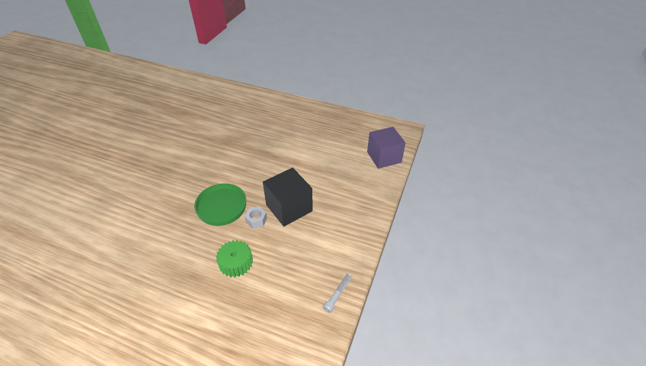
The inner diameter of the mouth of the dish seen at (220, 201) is 2.7 in.
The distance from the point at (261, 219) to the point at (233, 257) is 2.7 in.
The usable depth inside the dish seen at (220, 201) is 0.3 in.
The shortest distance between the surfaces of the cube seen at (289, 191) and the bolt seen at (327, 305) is 4.3 in.
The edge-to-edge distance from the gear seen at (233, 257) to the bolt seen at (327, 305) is 4.1 in.
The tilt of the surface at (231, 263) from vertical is 89°.
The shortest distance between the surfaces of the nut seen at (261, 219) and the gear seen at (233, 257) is 1.3 in.
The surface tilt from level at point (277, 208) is 90°.
